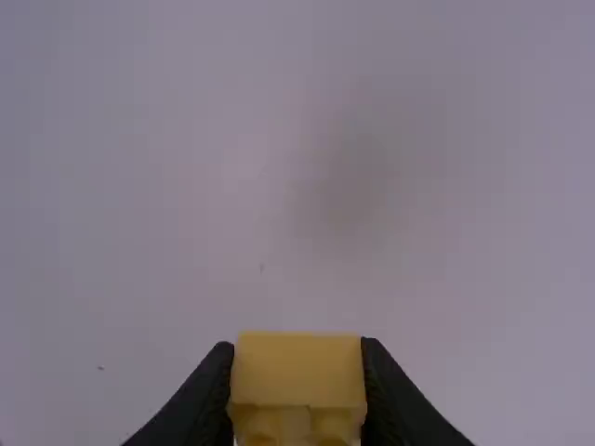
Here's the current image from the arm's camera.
Q: Give me the range from the camera to the spot at 285,385. (Unit: inches)
A: 3.1 inches
Q: Estimate the camera's range to the spot at 335,261. (Unit: inches)
A: 8.0 inches
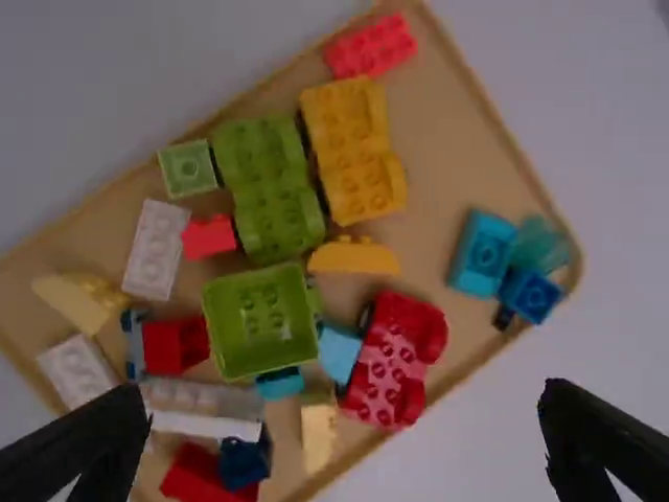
Q: Give me the range from the camera to the spot at 568,338. (Unit: inches)
A: 13.2 inches
Q: Estimate the camera's range to the tray at 460,137. (Unit: inches)
A: 12.3 inches
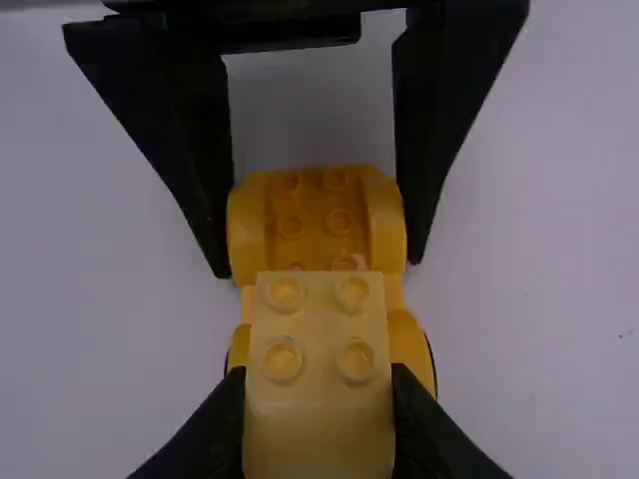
Q: Give me the range from the camera to the spot at 218,84. (Unit: inches)
A: 4.9 inches
Q: Estimate the camera's range to the pale yellow block at 319,330. (Unit: inches)
A: 3.7 inches
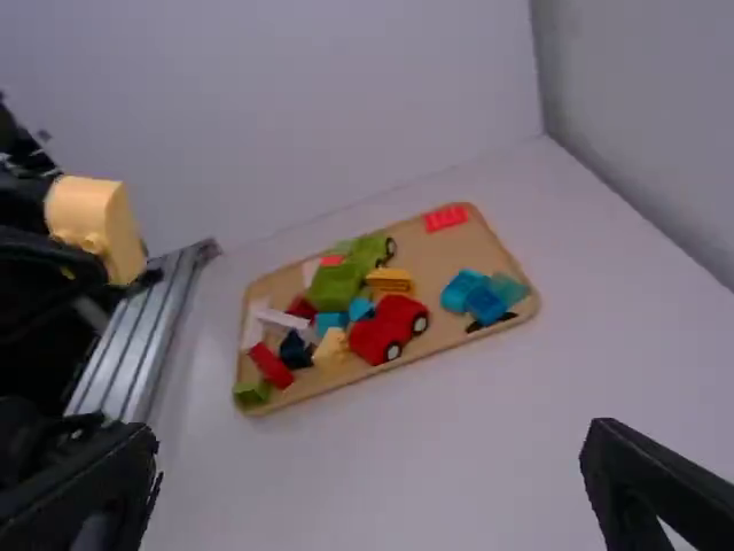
Q: Give me the range from the camera to the red car at 389,328. (Unit: inches)
A: 20.4 inches
Q: Estimate the camera's range to the green vehicle at 344,276. (Unit: inches)
A: 23.8 inches
